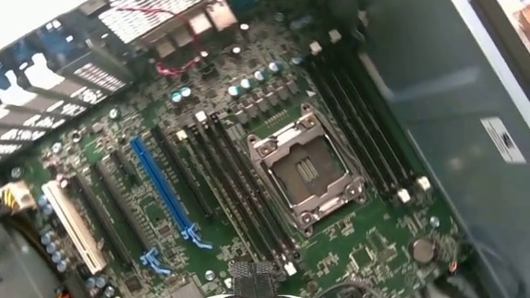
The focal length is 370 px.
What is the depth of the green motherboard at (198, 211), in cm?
32.6
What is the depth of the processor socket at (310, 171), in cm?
32.0
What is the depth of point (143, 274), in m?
0.318
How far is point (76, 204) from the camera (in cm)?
31.9
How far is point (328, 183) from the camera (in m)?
0.320
